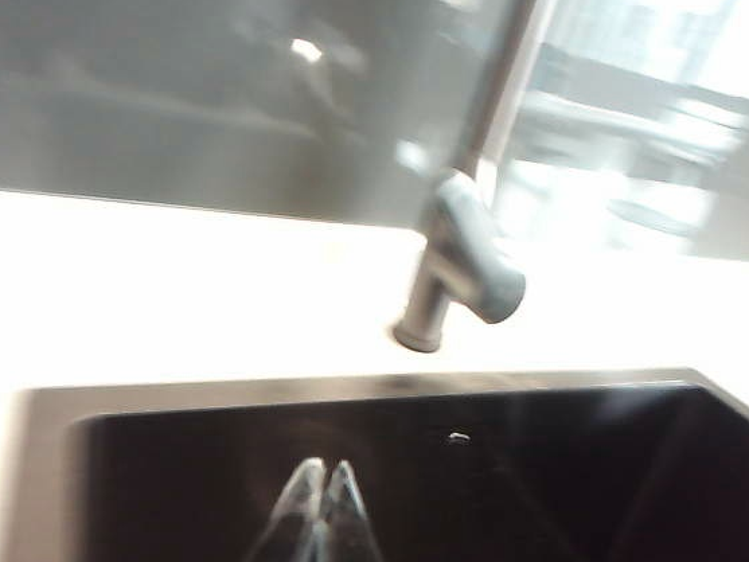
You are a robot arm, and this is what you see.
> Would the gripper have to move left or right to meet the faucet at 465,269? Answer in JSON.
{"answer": "right"}
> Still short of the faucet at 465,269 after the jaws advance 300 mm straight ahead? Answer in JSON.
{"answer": false}
